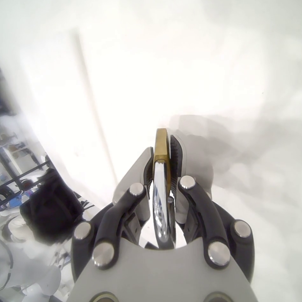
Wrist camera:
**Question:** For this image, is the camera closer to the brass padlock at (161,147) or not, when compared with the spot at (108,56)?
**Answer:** Yes

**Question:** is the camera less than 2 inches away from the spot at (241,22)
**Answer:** No

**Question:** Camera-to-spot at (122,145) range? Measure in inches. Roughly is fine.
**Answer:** 8 inches

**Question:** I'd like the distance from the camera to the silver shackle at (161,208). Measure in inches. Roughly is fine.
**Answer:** 3 inches

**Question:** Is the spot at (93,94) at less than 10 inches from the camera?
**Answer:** Yes

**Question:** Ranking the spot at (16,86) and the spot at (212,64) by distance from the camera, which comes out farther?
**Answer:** The spot at (16,86)

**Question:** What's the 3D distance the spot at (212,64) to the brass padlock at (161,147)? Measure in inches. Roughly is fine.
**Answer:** 2 inches

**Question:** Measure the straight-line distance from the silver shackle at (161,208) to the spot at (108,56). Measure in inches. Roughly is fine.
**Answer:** 5 inches

